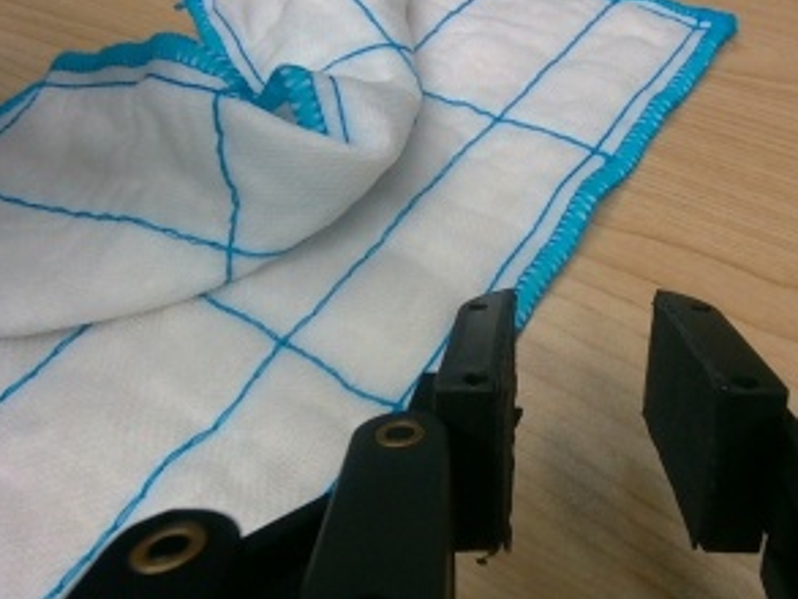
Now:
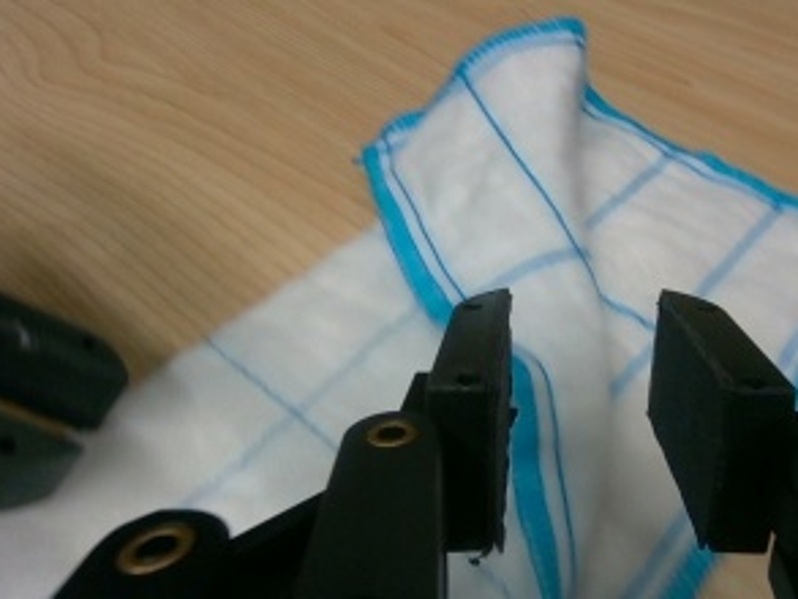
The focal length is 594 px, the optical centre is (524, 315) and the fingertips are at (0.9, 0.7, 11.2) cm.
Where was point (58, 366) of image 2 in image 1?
out of view
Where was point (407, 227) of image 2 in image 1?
[227, 53]
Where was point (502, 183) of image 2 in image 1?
out of view
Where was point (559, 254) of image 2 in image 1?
[371, 47]
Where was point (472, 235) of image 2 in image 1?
[284, 44]
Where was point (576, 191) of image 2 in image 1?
[403, 5]
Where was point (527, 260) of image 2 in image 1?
[338, 58]
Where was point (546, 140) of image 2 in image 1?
out of view
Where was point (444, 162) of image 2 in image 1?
out of view
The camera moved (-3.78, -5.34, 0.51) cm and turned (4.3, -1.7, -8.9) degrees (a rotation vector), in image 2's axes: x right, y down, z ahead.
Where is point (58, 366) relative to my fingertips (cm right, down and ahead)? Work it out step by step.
In image 1: out of view, so can't triangulate
Depth by eye: about 13.1 cm
Right of the camera = (x - centre x) * depth / focal length = (58 - 524) * 13.1 / 594 = -10.3 cm
Down from the camera = (y - centre y) * depth / focal length = (366 - 315) * 13.1 / 594 = 1.1 cm
Offset = (right, down, depth) - fingertips = (-10.3, 1.1, 13.1) - (0.9, 0.7, 11.2) = (-11.2, 0.4, 1.9) cm
Would the fingertips close on that exact spot? no
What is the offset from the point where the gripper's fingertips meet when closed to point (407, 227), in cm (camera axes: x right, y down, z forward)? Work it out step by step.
In image 1: (227, 53)
Lens distortion: small
With the camera's turn undone = (227, 53) rotated by (-4.3, 1.7, 8.9) degrees = (296, 68)
Parallax in y = 68 - 227 = -159 px
Pixels from centre = 68 - 315 = -247 px
Depth = (focal length * move down - pixels from centre * move ahead) / parallax = (594 * (-5.34) - (-247) * 0.51) / (-159) = (-3171.96 - (-125.97)) / (-159) = -3045.99 / (-159) = 19.2 cm
Right of the camera = (x - centre x) * depth / focal length = (407 - 524) * 19.2 / 594 = -3.8 cm
Down from the camera = (y - centre y) * depth / focal length = (227 - 315) * 19.2 / 594 = -2.8 cm
Offset = (right, down, depth) - fingertips = (-3.8, -2.8, 19.2) - (0.9, 0.7, 11.2) = (-4.7, -3.5, 8.0) cm
Would the fingertips close on that exact spot? no
